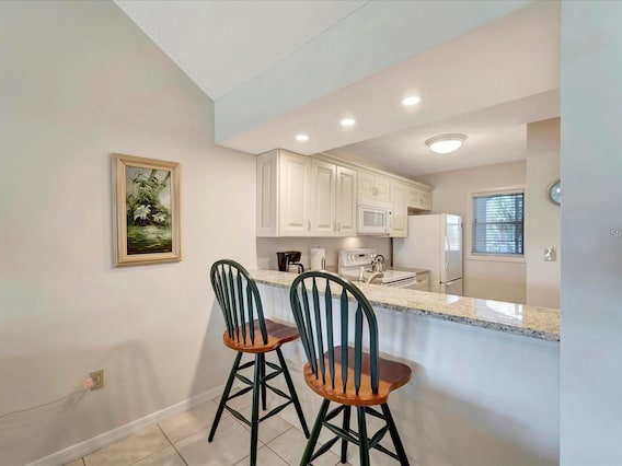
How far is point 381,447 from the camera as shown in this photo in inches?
51.8

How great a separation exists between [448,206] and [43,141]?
4872mm

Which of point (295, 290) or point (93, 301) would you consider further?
point (93, 301)

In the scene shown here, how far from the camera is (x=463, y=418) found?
1284 millimetres

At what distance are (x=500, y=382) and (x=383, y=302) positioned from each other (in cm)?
54

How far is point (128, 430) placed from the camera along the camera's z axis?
6.34ft

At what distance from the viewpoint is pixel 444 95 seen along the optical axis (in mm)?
1576

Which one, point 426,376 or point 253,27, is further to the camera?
point 253,27

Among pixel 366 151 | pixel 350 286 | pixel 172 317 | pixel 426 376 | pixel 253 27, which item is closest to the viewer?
pixel 350 286

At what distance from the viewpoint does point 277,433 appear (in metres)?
1.94

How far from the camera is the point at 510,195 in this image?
13.6 feet

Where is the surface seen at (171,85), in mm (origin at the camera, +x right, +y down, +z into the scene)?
(-1065, -1121, 2151)

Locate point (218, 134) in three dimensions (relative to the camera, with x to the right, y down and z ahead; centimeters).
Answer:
(-77, -82, 236)

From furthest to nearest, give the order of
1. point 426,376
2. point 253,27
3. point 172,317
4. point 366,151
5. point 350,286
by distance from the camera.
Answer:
point 366,151
point 172,317
point 253,27
point 426,376
point 350,286

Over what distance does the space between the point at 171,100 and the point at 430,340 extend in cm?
236

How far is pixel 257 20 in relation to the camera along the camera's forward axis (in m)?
1.65

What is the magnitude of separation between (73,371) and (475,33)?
8.97 feet

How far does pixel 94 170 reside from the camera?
1.81 m

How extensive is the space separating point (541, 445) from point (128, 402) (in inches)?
91.5

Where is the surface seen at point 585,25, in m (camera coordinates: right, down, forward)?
(0.79, -0.60, 0.85)

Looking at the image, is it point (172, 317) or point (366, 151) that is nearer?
point (172, 317)

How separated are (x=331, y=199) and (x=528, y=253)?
73.0 inches

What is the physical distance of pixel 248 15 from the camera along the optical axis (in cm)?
166
